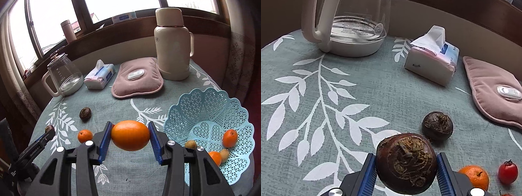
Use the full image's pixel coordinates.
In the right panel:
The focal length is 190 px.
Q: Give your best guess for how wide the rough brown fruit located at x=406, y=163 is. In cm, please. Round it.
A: 4
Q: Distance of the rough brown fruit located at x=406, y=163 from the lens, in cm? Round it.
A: 11
